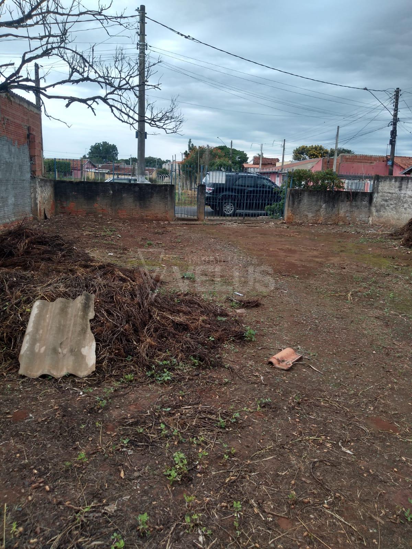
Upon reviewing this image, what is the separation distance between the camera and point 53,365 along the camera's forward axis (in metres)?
3.25

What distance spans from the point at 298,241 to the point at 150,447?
372 inches

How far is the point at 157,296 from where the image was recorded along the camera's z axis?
175 inches

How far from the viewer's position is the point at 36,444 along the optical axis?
2410 mm

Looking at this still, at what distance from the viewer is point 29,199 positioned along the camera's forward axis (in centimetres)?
1077

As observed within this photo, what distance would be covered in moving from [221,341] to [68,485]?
2205 mm

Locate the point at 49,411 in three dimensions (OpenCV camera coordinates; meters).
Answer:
(-1.10, 0.96, 2.75)

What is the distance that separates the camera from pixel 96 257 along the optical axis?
7500mm

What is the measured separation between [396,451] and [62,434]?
2208 mm

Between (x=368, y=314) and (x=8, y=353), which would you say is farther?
(x=368, y=314)

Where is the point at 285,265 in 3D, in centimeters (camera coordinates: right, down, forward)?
(165, -19, 807)

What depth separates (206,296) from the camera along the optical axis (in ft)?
18.1

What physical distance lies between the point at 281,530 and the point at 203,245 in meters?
8.16

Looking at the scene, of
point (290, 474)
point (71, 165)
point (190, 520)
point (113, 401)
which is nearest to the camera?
point (190, 520)

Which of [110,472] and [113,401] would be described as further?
[113,401]

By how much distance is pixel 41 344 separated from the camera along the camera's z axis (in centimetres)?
334

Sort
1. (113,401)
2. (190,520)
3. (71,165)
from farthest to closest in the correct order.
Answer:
(71,165) > (113,401) > (190,520)

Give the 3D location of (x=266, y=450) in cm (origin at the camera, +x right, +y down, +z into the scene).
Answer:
(39, 114, 254)

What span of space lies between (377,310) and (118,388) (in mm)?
3908

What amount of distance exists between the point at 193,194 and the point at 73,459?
12293 millimetres

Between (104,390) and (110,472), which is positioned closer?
(110,472)

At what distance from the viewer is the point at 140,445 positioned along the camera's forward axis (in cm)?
246

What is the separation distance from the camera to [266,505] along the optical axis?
2107 mm
